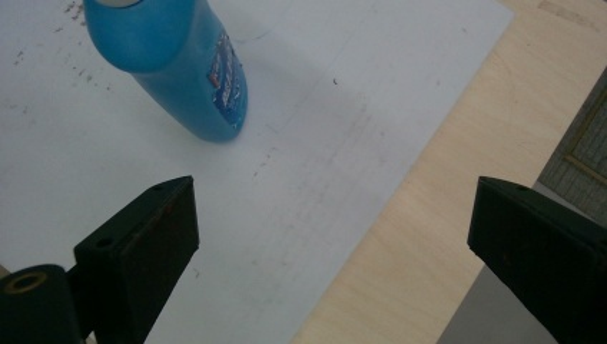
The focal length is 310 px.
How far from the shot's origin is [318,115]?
12.23 inches

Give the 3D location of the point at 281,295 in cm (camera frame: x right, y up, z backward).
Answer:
(-1.9, -11.5, -29.0)

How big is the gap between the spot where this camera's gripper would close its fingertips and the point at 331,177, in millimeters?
192

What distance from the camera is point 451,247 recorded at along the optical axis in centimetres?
30.5

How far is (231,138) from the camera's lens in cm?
29.5

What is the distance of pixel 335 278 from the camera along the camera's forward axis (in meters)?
0.299

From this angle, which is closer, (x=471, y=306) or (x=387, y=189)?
(x=387, y=189)

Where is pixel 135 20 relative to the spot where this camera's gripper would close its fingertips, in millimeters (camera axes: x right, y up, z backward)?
(-84, 77, -27)

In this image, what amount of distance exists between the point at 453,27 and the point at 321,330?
0.332 meters

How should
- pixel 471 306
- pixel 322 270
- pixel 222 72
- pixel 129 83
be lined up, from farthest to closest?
pixel 471 306, pixel 129 83, pixel 322 270, pixel 222 72

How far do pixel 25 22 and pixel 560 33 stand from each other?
1.865 feet

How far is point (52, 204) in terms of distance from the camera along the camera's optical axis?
0.980ft

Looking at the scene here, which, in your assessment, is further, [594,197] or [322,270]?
[594,197]

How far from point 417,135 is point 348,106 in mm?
74

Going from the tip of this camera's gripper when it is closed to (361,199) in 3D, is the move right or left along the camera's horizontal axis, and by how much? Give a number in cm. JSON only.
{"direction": "right", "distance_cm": 4.8}

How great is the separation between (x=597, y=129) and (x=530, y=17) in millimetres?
904

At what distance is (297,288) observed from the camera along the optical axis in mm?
291

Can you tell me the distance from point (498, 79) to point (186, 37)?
318 millimetres

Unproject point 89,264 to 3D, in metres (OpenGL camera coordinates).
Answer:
(-0.041, -0.018, -0.060)

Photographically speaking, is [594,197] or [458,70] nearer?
[458,70]

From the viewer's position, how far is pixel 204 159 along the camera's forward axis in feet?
1.000

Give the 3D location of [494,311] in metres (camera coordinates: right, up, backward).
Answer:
(0.565, -0.406, -0.903)

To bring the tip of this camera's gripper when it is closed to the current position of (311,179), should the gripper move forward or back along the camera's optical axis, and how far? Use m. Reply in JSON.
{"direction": "forward", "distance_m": 0.190}

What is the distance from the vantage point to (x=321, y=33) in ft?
1.055

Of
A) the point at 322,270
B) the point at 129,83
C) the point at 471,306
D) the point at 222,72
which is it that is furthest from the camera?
the point at 471,306

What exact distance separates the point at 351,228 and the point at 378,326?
96 millimetres

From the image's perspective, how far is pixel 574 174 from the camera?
3.044 feet
